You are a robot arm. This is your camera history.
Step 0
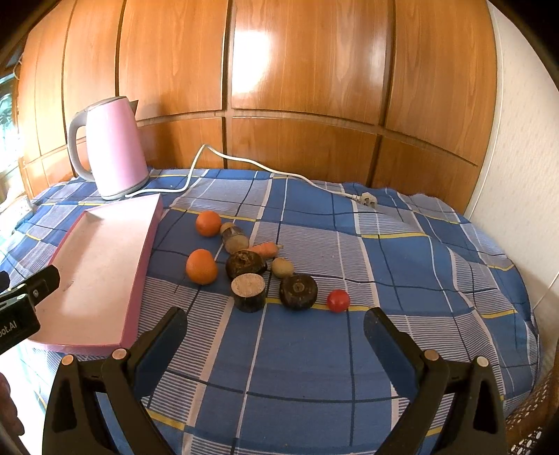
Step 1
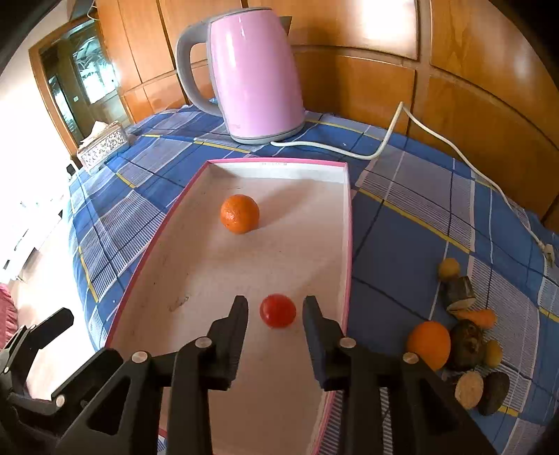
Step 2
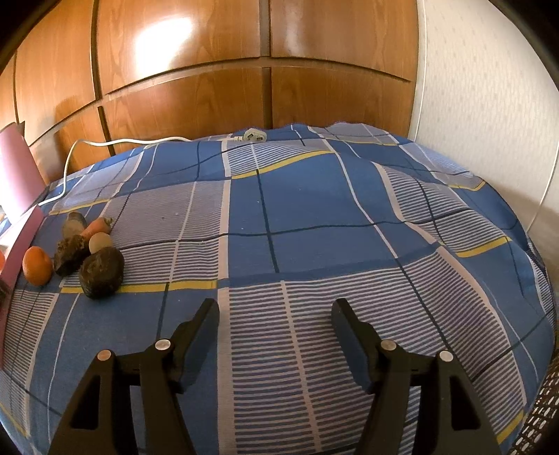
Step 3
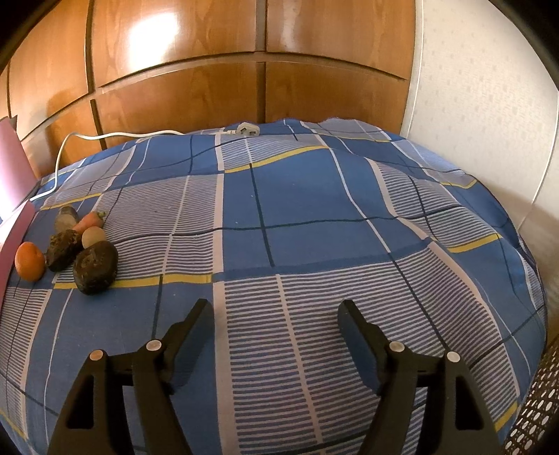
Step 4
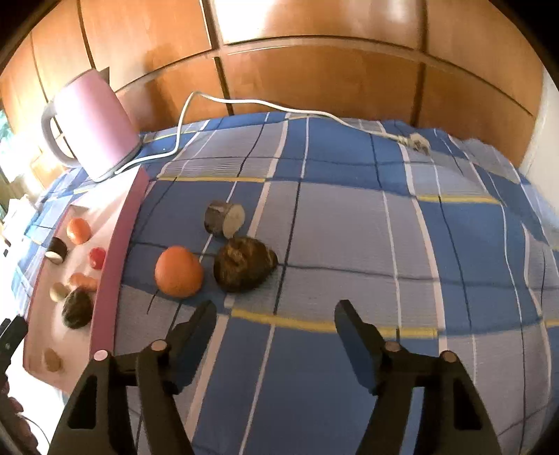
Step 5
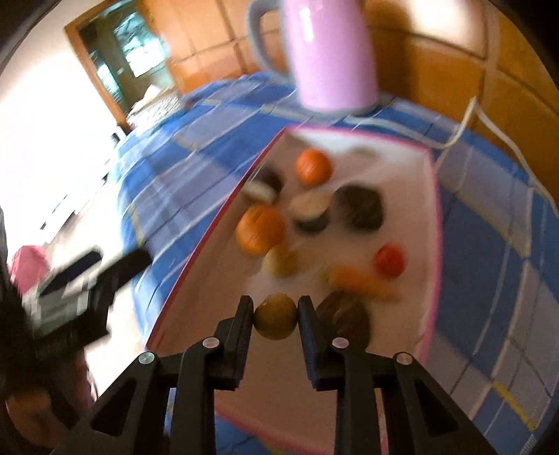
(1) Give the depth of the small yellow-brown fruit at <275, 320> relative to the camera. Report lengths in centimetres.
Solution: 10.4 cm
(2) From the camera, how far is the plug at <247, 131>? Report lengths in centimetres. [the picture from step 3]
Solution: 30.0 cm
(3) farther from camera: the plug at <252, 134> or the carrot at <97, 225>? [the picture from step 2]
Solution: The plug
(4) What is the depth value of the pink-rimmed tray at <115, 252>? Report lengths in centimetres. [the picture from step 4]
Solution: 16.9 cm
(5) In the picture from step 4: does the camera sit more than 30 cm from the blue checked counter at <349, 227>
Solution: No
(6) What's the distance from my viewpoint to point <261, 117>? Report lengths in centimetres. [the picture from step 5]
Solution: 35.1 cm
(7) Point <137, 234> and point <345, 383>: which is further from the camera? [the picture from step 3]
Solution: Point <137, 234>
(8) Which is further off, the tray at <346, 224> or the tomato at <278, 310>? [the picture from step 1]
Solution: The tray
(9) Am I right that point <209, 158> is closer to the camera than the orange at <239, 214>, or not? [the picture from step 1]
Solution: No
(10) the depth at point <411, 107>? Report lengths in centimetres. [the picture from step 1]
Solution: 27.5 cm
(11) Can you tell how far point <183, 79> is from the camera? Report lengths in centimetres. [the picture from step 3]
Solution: 30.4 cm
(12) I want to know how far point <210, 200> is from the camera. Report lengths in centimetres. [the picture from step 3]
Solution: 19.6 cm
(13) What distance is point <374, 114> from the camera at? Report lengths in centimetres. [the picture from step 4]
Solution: 32.7 cm
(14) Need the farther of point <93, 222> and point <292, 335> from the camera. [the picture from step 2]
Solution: Point <93, 222>
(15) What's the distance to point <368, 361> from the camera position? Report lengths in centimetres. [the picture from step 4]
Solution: 6.6 cm
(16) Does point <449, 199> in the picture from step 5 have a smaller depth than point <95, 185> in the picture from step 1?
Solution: Yes
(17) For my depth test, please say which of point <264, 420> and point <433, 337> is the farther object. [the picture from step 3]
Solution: Point <433, 337>
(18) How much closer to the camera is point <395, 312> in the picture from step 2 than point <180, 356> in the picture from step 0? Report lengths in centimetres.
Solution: 4.9 cm
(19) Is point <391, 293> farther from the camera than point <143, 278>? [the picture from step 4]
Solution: No
